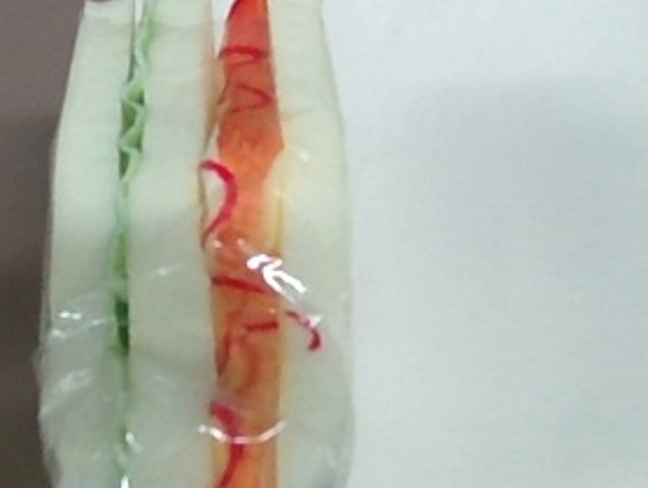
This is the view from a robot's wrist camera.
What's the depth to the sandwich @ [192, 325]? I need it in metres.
0.111 m.
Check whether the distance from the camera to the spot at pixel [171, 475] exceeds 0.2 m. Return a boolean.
False
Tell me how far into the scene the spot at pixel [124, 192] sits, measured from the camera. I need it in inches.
4.6 in.
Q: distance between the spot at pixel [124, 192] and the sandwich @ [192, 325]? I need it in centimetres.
2.1 cm.
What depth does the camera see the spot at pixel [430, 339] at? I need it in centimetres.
34.4 cm.
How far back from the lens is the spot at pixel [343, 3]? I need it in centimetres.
32.0 cm.
